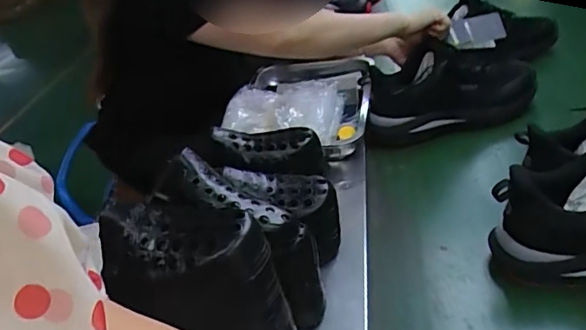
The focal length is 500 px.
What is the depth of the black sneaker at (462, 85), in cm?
88.4
